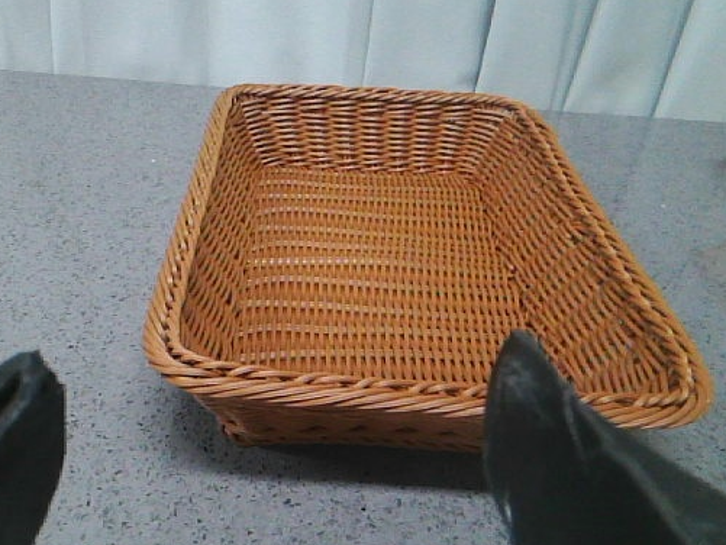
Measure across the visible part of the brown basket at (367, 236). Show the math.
Real size ~ 24.3 cm
Edges: (164, 262), (644, 273)
Size in pixels = sqrt((644 - 164)**2 + (273 - 262)**2) = 480 px
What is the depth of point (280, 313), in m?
0.407
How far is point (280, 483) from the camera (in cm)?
32.0
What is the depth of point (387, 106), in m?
0.549
